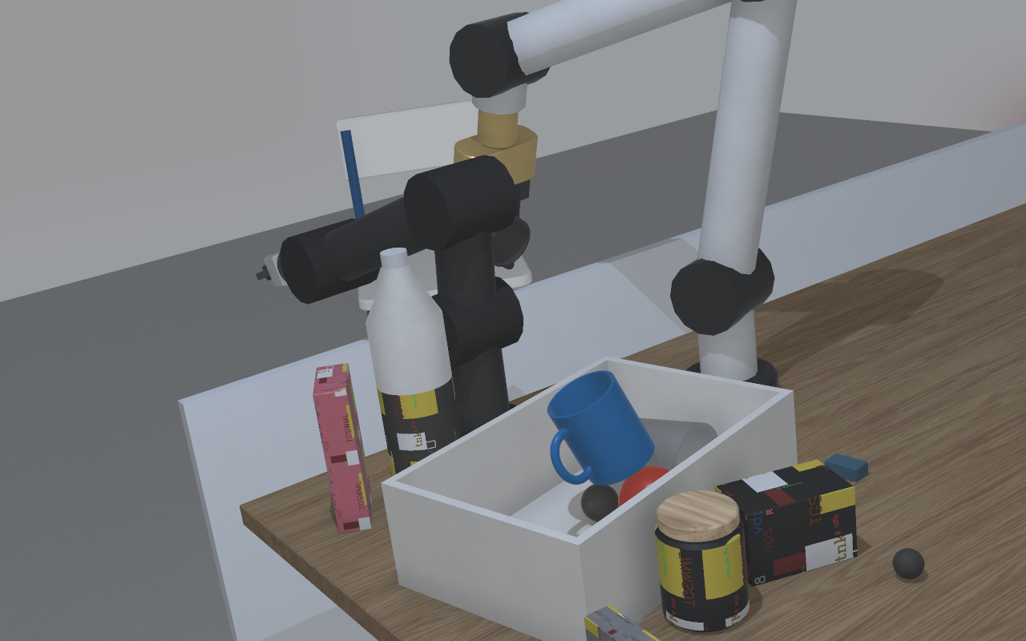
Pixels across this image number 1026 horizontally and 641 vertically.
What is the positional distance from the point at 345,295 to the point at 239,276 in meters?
0.688

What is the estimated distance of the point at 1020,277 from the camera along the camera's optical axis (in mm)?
1958

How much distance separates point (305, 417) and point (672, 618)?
694 millimetres

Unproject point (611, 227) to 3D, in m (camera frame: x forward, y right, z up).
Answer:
(5.176, 0.410, 0.390)

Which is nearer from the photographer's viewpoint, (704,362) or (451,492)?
(451,492)

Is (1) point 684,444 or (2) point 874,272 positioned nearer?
(1) point 684,444

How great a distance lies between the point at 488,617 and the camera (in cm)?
122.3

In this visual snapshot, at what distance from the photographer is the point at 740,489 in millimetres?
1246

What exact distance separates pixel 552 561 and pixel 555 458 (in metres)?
0.176

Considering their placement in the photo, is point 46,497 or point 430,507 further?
point 46,497

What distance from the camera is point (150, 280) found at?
17.413 feet

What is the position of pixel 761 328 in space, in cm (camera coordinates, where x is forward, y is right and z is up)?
(188.8, 37.9, -1.3)

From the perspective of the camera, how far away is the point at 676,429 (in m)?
1.370

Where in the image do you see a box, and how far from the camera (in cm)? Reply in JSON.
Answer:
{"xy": [794, 520], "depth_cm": 121.2}

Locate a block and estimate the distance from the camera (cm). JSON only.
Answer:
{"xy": [847, 467], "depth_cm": 139.6}

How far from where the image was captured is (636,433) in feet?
4.309

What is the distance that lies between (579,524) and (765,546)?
0.786 ft

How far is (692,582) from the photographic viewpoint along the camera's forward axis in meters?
1.136

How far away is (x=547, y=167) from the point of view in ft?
21.165
